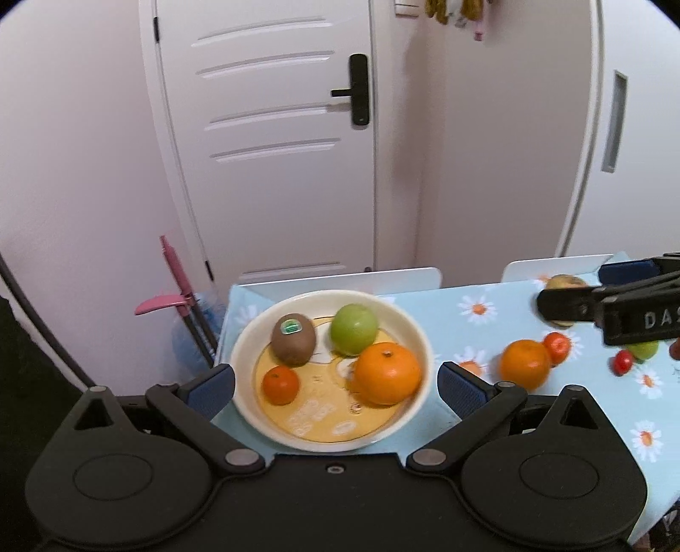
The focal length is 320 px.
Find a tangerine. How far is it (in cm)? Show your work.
Position in the image: (388, 374)
Edge pixels: (353, 373), (421, 373)
Apparent size = 421 - 353 = 68 px
Actual size ≈ 6.2 cm
Distance from the camera = focal length * actual size / apparent size = 320 * 6.2 / 68 = 29.2 cm
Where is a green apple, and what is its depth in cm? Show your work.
Position in the image: (352, 330)
Edge pixels: (341, 353), (365, 306)
Apparent size = sqrt((365 - 341)^2 + (353 - 306)^2) = 53 px
Actual size ≈ 5.4 cm
Distance from the camera = focal length * actual size / apparent size = 320 * 5.4 / 53 = 32.6 cm
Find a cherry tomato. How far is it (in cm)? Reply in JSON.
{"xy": [558, 345], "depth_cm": 29.8}
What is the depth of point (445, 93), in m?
0.825
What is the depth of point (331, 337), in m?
0.329
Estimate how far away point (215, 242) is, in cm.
130.9
